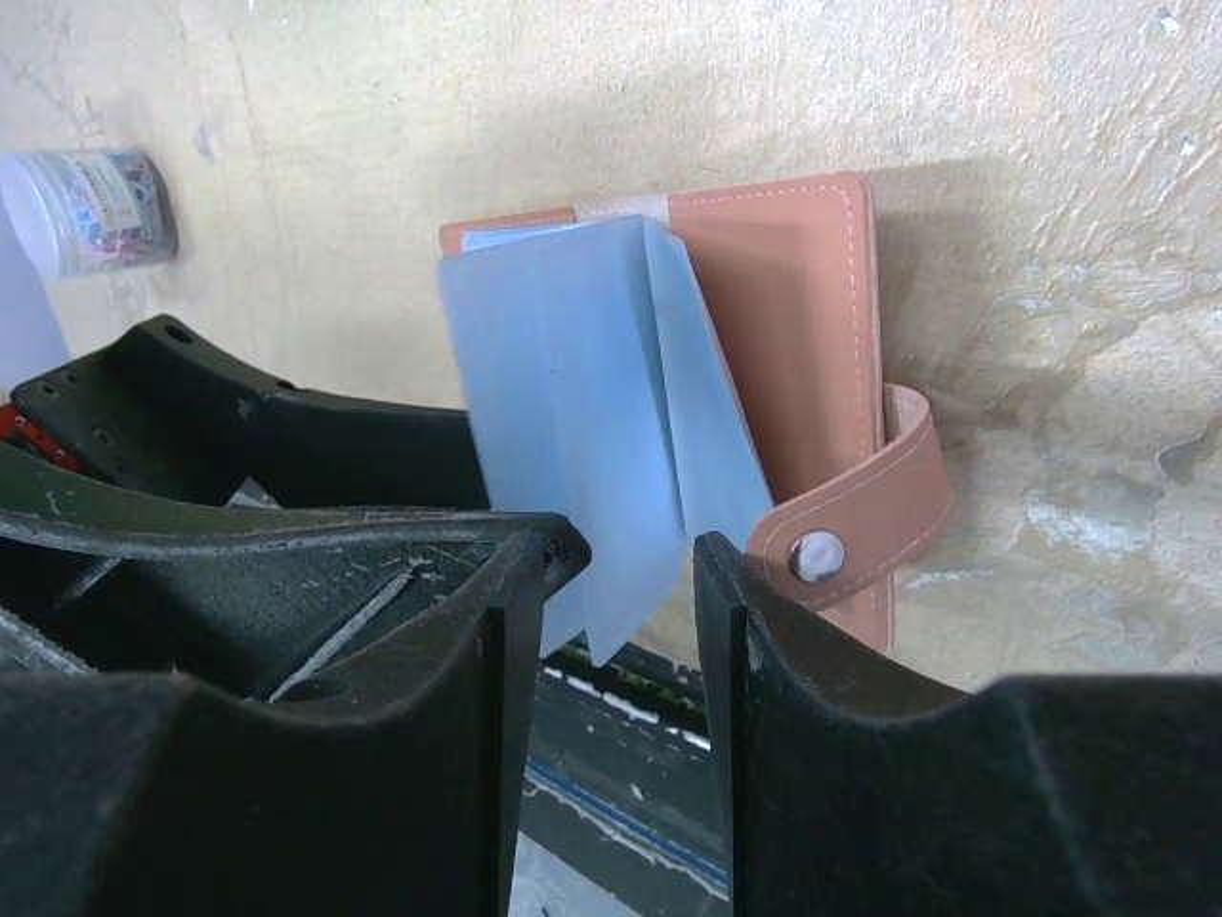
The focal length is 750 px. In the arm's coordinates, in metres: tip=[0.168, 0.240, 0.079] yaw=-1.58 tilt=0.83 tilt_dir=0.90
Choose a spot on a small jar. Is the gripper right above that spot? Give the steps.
Small jar: pixel (86, 209)
Going straight down, the gripper lands at: (715, 490)
Error right in the image ≈ -0.345 m
Error up in the image ≈ 0.047 m
Image right, in the arm's axes = (cos(yaw), sin(yaw)) = (cos(-1.58), sin(-1.58)) = (-0.009, -1.000)
Image up, in the arm's axes = (-sin(yaw), cos(yaw)) = (1.000, -0.009)
Move = error right * image right + error up * image up = -0.345 * (-0.009, -1.000) + 0.047 * (1.000, -0.009) = (0.050, 0.345) m
New position = tip + move = (0.168, 0.240) + (0.050, 0.345) = (0.218, 0.585) m
Distance to move = sqrt(0.050^2 + 0.345^2) = 0.349 m
Lined up (within 0.02 m)? 0.349 >= 0.02, so no
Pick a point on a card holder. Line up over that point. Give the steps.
Card holder: pixel (778, 249)
Going straight down, the gripper lands at: (715, 490)
Error right in the image ≈ 0.007 m
Error up in the image ≈ 0.053 m
Image right, in the arm's axes = (cos(yaw), sin(yaw)) = (cos(-1.58), sin(-1.58)) = (-0.009, -1.000)
Image up, in the arm's axes = (-sin(yaw), cos(yaw)) = (1.000, -0.009)
Move = error right * image right + error up * image up = 0.007 * (-0.009, -1.000) + 0.053 * (1.000, -0.009) = (0.053, -0.007) m
New position = tip + move = (0.168, 0.240) + (0.053, -0.007) = (0.221, 0.233) m
Distance to move = sqrt(0.053^2 + (-0.007)^2) = 0.053 m
Lined up before the move (within 0.02 m)? 0.053 >= 0.02, so no
